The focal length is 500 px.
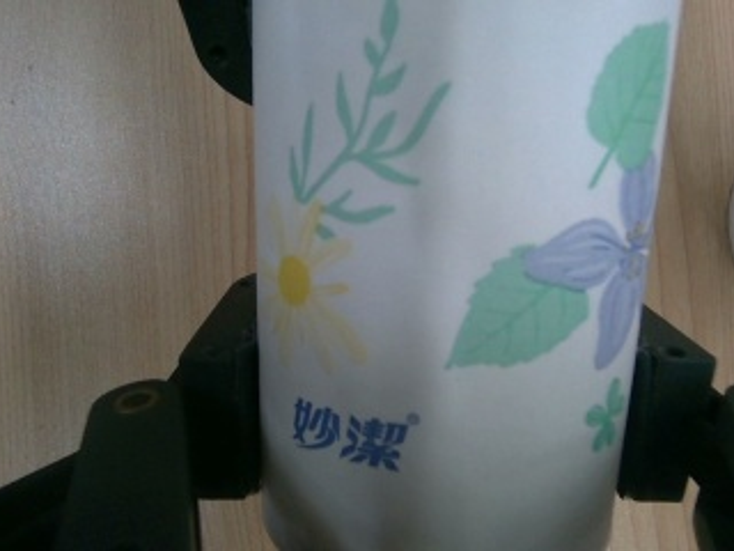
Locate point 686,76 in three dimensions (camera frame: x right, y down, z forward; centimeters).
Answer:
(11.0, -6.9, 16.9)

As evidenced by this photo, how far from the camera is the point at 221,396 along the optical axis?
6.9 centimetres

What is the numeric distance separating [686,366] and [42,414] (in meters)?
0.159

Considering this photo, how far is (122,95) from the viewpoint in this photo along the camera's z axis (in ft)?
0.490

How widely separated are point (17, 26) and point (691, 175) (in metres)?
0.219

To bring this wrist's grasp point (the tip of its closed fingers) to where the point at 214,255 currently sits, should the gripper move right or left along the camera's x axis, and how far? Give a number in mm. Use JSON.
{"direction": "left", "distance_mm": 56}

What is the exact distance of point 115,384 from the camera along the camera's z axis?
0.146 meters

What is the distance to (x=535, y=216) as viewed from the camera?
1.91 inches

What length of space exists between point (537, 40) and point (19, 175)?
15.5 cm

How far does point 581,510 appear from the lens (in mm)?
64

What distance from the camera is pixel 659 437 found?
0.069 meters

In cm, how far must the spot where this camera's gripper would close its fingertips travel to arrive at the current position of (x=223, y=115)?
8.7

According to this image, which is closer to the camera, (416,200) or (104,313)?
(416,200)

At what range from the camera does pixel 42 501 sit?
62 mm

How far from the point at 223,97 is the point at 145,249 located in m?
0.051

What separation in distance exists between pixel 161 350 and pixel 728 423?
136 millimetres

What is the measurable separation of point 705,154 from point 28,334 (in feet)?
0.731

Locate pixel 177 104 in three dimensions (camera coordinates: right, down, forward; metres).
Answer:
(-0.057, -0.052, 0.151)

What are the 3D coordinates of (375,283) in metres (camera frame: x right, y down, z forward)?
(0.001, 0.001, 0.051)

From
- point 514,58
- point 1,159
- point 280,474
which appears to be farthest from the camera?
point 1,159

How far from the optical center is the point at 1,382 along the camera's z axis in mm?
143

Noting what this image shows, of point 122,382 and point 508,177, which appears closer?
point 508,177

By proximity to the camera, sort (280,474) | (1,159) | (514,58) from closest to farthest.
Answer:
(514,58) → (280,474) → (1,159)

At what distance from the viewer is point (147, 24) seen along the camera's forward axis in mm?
151

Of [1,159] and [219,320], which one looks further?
[1,159]

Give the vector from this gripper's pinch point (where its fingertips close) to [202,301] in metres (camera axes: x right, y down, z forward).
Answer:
(-0.059, 0.001, 0.037)

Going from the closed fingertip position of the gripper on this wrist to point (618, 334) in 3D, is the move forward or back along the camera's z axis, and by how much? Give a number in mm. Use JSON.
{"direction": "back", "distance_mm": 54}
